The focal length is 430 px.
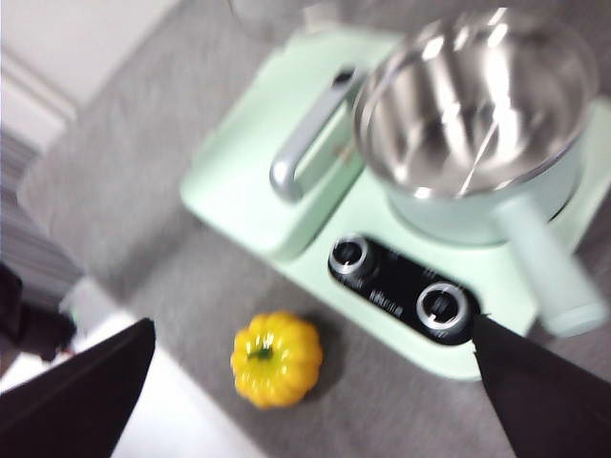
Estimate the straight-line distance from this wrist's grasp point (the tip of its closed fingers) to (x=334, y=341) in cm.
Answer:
29.4

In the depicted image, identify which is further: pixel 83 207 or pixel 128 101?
pixel 128 101

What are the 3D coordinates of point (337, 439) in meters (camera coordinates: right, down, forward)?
(0.021, 0.180, 0.367)

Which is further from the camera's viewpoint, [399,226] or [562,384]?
[399,226]

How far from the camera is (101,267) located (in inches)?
22.86

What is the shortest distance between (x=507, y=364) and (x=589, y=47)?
17.97 inches

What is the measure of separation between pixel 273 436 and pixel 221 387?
76mm

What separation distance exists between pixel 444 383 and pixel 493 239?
12.6 cm

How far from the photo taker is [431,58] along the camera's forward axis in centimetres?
31.7

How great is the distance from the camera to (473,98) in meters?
0.320

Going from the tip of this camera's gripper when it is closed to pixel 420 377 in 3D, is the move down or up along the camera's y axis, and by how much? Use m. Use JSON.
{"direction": "down", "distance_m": 0.095}

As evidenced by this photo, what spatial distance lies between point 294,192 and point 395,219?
91 mm

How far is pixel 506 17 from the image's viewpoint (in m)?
0.297

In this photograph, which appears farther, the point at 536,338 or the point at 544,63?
the point at 536,338

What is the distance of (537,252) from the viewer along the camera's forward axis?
254mm

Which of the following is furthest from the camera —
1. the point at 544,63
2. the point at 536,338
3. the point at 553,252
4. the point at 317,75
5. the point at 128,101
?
the point at 128,101

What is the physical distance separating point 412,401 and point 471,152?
0.670ft

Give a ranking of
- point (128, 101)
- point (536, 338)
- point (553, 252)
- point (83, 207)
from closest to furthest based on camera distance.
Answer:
point (553, 252) < point (536, 338) < point (83, 207) < point (128, 101)

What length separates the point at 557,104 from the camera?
27.9 cm

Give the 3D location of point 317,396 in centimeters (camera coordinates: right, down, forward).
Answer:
(0.4, 15.3, 39.0)

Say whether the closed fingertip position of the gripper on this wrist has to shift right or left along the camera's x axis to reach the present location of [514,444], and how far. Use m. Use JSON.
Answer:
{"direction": "right", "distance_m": 0.047}

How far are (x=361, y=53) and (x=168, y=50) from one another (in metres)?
0.476

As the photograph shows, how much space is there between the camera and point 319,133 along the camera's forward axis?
36.9 cm

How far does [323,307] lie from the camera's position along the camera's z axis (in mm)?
425

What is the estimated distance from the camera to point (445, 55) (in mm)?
315

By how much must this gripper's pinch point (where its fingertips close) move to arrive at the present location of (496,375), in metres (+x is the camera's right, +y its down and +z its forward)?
(0.045, 0.007, -0.016)

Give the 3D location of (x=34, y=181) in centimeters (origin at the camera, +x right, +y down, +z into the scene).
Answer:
(-48.3, -8.0, 75.0)
